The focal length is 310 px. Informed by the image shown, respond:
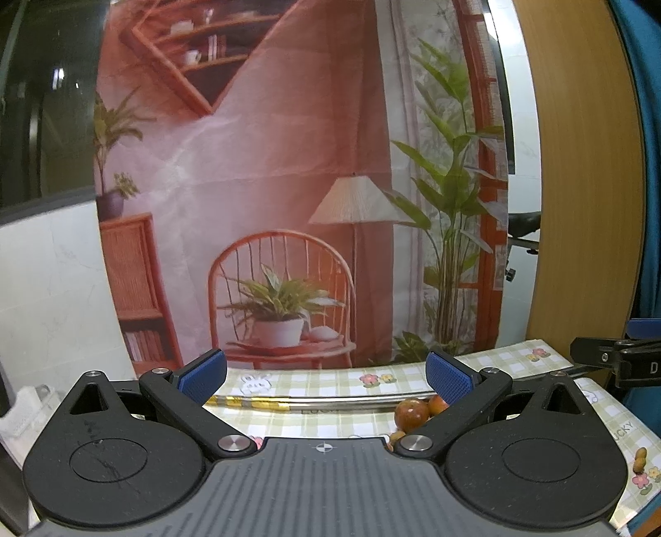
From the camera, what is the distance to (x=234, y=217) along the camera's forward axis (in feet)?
2.504

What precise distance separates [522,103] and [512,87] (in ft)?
0.298

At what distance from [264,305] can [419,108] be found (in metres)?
0.688

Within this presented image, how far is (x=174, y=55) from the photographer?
614 mm

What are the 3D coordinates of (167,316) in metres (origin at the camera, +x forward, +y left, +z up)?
(0.820, 0.461, -0.111)

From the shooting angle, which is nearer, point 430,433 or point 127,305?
point 430,433

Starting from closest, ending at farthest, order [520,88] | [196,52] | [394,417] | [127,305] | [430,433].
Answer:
[430,433]
[394,417]
[196,52]
[127,305]
[520,88]

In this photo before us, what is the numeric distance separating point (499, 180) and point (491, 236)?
175 millimetres

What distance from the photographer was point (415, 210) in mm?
793

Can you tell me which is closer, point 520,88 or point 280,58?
point 280,58

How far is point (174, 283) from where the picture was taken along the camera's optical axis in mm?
795

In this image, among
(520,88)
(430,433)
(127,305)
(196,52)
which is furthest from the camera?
(520,88)

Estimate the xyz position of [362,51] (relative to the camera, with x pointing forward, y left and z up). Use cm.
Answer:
(65.4, -10.1, 60.6)

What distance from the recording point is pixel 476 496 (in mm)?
40

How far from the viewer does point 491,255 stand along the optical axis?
2.755 feet

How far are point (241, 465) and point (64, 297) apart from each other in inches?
55.48

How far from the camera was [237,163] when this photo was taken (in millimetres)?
726

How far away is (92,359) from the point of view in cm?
101.4

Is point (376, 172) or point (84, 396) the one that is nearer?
point (84, 396)

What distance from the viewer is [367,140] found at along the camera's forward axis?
2.395 feet

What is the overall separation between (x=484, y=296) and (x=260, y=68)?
0.925 metres

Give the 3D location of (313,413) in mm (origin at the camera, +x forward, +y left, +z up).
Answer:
(558, 21, -262)

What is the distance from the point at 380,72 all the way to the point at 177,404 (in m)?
0.859
